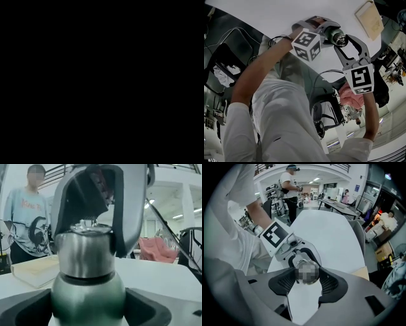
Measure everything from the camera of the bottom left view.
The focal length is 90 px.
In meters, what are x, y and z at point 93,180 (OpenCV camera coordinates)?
(-0.006, -0.076, 0.094)

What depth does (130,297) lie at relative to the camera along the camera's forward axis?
0.088 metres

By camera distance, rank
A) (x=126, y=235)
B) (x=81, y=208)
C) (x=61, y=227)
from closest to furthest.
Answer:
1. (x=126, y=235)
2. (x=61, y=227)
3. (x=81, y=208)

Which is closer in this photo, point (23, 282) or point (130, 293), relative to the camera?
point (130, 293)

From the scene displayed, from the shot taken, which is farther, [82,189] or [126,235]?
[82,189]

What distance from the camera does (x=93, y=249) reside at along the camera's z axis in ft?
0.214

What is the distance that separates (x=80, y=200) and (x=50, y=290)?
0.364 feet

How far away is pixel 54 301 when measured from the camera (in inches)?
2.76

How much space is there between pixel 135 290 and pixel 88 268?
65 millimetres

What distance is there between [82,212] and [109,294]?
9.9cm

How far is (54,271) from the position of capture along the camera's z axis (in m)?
0.255

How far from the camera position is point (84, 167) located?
8.2 centimetres

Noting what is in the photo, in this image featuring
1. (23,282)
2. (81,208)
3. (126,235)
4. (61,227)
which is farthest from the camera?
(23,282)

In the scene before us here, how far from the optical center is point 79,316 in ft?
0.204

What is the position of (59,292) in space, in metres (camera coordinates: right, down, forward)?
(-0.035, 0.042, 0.068)

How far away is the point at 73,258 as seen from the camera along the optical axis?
65 mm

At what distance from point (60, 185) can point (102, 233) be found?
0.083 m

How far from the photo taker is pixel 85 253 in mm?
64

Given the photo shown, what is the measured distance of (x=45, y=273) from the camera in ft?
0.725

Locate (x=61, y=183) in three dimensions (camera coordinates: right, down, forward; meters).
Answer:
(-0.044, -0.073, 0.089)

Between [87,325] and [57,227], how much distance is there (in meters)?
0.093

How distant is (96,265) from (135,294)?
0.187 ft

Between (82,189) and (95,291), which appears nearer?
(95,291)
